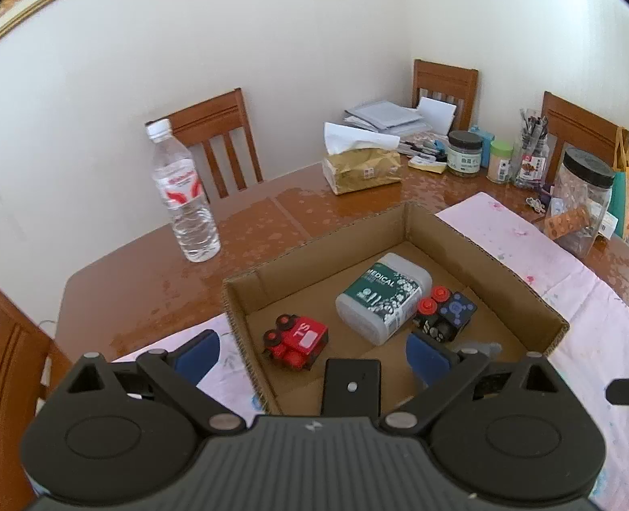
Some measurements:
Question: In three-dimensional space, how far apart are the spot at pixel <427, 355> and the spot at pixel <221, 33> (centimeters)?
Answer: About 124.2 cm apart.

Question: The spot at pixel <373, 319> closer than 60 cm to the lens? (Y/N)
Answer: Y

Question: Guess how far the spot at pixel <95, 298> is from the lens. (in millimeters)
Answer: Close to 420 mm.

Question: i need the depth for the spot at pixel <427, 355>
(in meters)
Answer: 0.112 m, roughly.

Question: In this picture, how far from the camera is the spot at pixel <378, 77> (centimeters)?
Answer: Depth: 128.9 cm.

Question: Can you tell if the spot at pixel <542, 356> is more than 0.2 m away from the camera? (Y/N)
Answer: N

